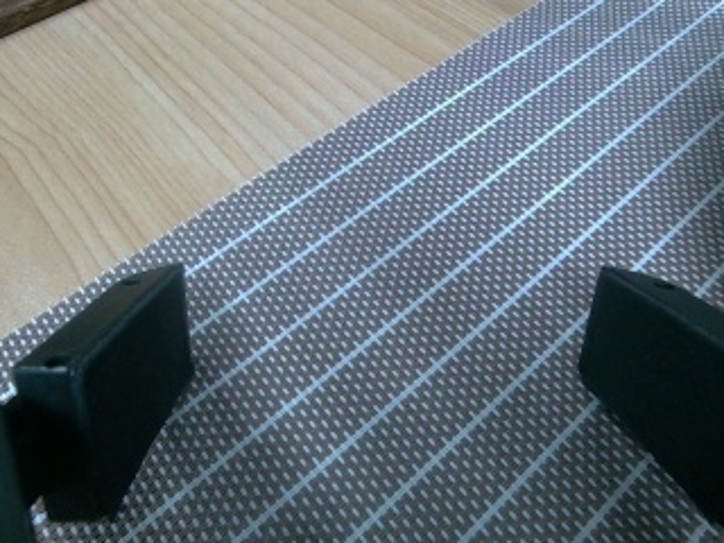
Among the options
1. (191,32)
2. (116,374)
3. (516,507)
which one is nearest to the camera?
(116,374)

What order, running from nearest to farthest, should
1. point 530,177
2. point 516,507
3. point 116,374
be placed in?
point 116,374, point 516,507, point 530,177

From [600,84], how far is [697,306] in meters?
0.094

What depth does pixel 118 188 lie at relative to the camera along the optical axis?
0.120m

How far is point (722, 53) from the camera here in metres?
0.150

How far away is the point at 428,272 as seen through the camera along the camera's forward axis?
4.41 inches

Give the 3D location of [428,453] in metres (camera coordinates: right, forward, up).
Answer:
(0.013, 0.094, -0.035)

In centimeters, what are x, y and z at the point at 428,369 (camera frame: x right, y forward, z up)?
(1.4, 10.2, -2.0)

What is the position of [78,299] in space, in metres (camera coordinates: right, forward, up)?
(-0.063, 0.105, -0.006)

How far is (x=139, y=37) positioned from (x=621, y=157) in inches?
5.61

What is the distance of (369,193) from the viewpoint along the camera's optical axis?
12.2 centimetres

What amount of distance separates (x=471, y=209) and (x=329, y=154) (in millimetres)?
39

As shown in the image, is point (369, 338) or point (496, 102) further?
point (496, 102)

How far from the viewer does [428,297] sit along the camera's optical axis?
0.109 metres

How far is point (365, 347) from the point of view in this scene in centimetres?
10.3

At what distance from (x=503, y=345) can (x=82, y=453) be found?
0.260 ft

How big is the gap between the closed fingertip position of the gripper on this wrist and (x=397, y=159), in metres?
0.038

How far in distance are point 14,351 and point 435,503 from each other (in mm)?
91

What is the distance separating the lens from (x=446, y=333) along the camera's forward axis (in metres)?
0.105

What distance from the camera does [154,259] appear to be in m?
0.111

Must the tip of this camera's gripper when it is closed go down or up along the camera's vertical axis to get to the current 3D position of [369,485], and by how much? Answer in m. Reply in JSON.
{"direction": "down", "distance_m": 0.033}

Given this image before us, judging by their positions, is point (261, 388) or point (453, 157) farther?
point (453, 157)

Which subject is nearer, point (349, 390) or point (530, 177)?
point (349, 390)

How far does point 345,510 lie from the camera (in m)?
0.089

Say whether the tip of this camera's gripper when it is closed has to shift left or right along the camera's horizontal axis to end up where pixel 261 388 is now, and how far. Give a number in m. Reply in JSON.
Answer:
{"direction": "left", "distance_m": 0.023}

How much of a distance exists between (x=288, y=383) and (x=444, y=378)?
32 mm

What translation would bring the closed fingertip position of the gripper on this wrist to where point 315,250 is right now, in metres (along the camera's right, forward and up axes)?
(-0.014, 0.001, 0.011)
